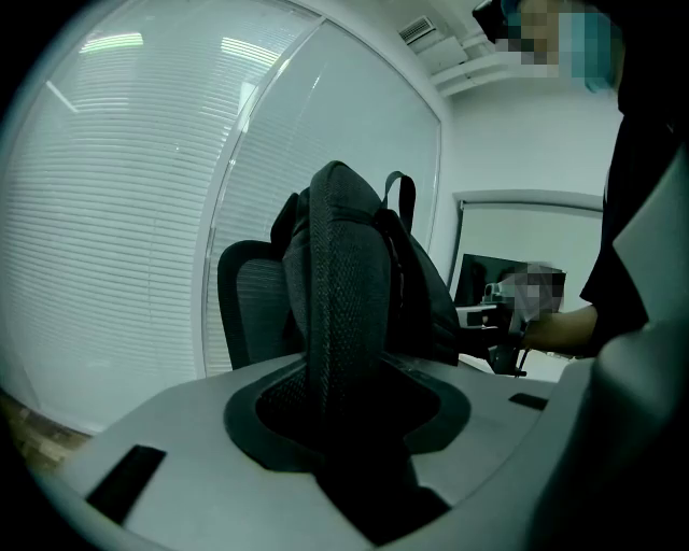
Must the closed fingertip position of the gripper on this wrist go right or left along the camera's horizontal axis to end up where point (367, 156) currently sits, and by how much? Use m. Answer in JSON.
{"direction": "right", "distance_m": 0.097}

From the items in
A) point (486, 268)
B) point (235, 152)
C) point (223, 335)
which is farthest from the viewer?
point (486, 268)

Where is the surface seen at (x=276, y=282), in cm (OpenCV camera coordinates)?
(-15.4, 1.8, 34.8)

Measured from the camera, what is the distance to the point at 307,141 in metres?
0.487

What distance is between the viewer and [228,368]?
475mm

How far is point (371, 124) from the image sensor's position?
621 millimetres

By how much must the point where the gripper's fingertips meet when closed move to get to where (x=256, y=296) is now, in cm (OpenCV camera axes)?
(-19.5, -0.6, 21.0)

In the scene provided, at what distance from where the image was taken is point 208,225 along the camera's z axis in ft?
1.249

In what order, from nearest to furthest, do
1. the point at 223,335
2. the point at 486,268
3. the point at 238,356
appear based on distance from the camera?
the point at 238,356
the point at 223,335
the point at 486,268

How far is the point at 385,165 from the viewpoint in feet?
2.351

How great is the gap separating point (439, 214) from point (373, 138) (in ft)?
2.592

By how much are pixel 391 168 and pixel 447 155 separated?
36.03 inches

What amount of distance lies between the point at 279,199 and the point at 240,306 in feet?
1.202

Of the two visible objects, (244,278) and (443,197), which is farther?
(443,197)

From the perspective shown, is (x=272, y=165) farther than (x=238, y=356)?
Yes

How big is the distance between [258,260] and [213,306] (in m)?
0.286

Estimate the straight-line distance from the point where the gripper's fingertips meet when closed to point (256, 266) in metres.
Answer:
0.296

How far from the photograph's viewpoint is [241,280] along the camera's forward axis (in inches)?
11.86

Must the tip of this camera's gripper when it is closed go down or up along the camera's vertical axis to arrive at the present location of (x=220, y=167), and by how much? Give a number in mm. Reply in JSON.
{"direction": "up", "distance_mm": 370}

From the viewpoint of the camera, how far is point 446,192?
1143 millimetres

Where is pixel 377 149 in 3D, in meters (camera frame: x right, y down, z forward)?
(0.158, -0.611, 0.668)

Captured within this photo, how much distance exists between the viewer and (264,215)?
0.472 metres

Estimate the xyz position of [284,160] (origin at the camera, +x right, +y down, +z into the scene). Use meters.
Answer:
(-0.202, -0.383, 0.464)

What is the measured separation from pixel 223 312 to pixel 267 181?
1.367ft

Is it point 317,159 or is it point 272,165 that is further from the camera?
point 317,159

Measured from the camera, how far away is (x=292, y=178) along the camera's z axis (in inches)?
19.40

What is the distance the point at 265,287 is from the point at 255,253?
0.253 ft
